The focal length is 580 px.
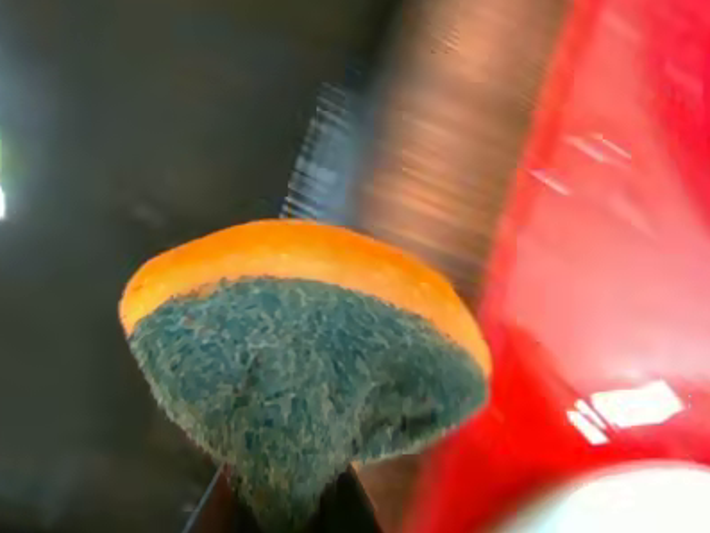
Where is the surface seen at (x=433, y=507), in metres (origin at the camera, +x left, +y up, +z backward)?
(-0.027, -0.086, -0.211)

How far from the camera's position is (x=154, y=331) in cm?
7.9

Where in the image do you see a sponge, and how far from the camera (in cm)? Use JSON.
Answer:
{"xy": [306, 360], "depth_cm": 7.6}

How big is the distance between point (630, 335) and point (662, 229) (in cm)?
4.2

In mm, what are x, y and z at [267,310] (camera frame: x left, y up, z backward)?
(12, -6, -77)

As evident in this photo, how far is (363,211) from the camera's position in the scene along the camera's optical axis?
7.83 inches

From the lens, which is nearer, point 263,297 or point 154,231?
point 263,297

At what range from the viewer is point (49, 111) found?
0.168 meters

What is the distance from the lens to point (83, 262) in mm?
173

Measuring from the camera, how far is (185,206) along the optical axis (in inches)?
7.11

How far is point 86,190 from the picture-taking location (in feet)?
0.566

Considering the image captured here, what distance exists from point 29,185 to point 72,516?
0.105 m

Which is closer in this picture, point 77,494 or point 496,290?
point 77,494

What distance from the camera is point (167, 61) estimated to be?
0.584 feet

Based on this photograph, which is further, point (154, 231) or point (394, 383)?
point (154, 231)

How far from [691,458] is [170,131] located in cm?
23.1

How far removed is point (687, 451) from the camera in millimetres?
240

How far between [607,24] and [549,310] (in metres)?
0.107
